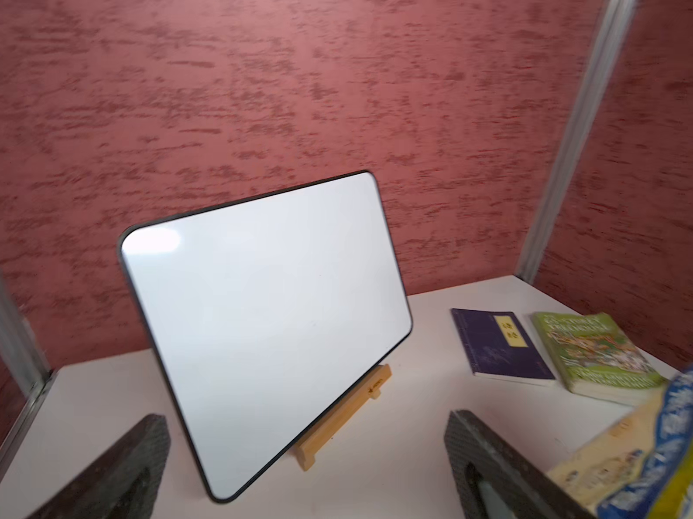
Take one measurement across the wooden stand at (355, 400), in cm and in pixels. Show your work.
Actual span ≈ 19.2 cm
Edges: (298, 460), (389, 366)
Span in pixels = √((389 - 298)² + (460 - 366)²) = 131 px
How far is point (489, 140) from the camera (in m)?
0.655
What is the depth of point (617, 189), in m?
0.650
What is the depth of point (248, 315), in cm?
35.3
